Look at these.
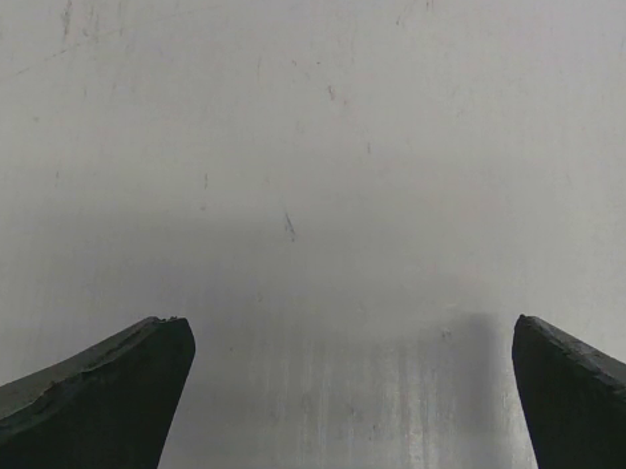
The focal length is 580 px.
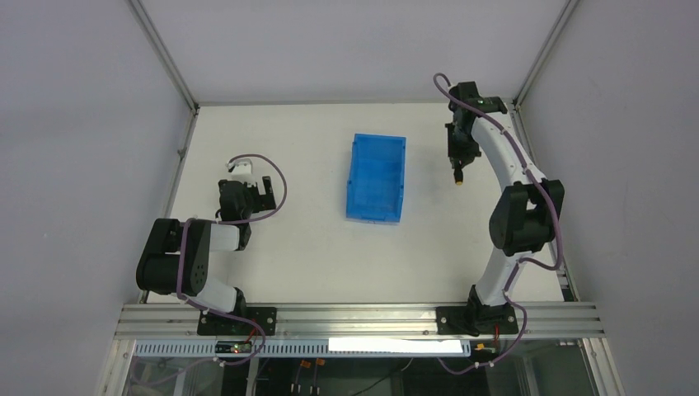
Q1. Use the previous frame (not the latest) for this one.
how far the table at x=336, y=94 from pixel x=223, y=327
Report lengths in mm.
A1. 91 millimeters

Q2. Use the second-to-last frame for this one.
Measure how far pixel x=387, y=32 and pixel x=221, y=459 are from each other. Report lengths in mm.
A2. 158 millimeters

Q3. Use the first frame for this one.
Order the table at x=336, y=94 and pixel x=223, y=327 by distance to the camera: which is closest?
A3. pixel x=223, y=327

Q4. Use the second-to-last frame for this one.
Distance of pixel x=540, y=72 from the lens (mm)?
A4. 208 millimeters

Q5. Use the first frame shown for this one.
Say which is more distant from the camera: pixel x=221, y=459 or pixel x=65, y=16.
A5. pixel x=65, y=16

